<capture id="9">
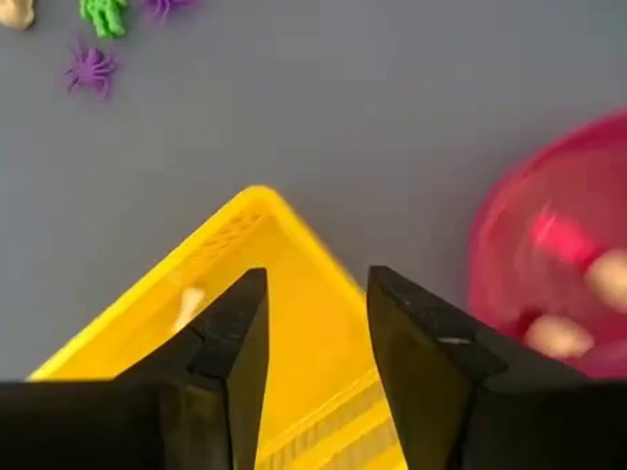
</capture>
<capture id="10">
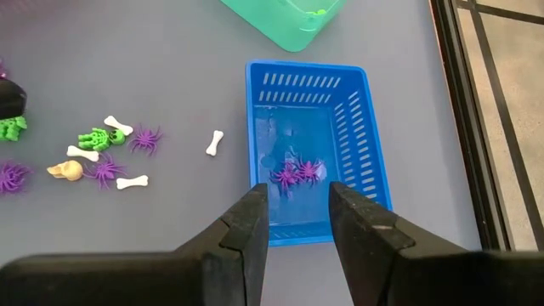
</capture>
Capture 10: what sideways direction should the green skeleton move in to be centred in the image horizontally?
right
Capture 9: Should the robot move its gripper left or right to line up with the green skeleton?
left
